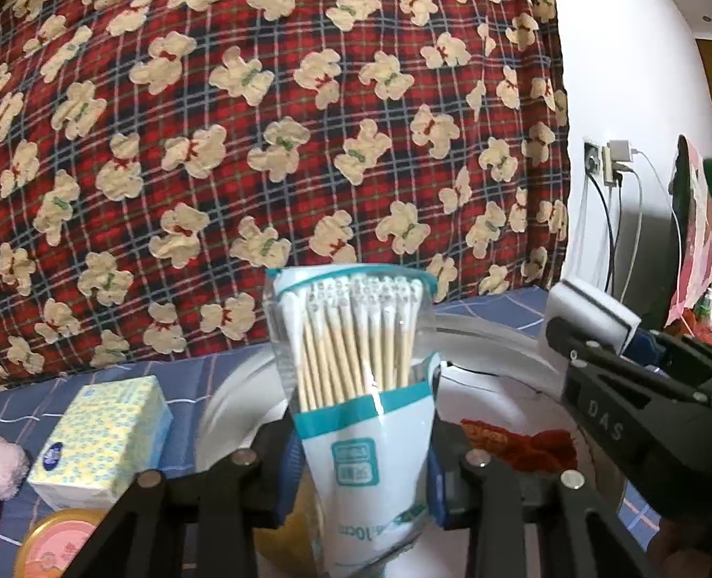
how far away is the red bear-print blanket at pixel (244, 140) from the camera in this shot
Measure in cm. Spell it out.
Thirty-two centimetres.
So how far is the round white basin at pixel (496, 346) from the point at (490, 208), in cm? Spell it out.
Twenty-seven centimetres.
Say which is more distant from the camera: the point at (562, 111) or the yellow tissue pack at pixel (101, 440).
The point at (562, 111).
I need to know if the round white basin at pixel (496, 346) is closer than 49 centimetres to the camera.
Yes.
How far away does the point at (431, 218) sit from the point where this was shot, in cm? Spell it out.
Forty-three centimetres.
